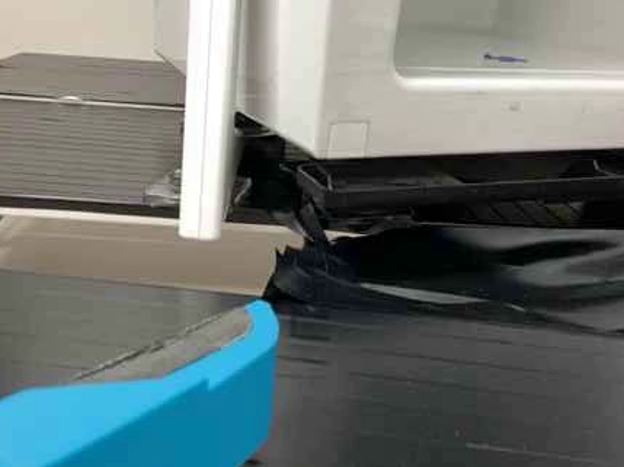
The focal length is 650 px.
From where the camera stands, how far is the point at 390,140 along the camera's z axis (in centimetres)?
31.1

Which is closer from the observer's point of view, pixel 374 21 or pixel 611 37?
pixel 374 21

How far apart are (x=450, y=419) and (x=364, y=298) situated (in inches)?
3.22

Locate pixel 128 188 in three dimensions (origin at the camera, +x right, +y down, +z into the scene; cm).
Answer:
(-11.1, -2.7, 38.9)

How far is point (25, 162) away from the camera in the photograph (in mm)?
437

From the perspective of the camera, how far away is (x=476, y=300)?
0.964 feet

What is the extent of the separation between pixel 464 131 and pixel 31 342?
8.61 inches

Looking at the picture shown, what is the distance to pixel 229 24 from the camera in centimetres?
28.8

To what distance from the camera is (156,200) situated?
0.366 metres

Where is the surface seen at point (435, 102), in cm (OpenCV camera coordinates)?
(5.8, -6.2, 31.3)

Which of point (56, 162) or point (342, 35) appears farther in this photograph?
point (56, 162)

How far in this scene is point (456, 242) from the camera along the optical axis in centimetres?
34.2

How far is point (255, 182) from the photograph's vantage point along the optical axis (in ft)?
1.259

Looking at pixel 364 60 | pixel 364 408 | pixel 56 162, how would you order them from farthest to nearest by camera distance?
pixel 56 162
pixel 364 60
pixel 364 408

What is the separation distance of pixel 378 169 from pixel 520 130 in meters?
0.074

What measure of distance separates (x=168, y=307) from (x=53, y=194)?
16.3cm

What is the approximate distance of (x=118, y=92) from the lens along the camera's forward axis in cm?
71.6
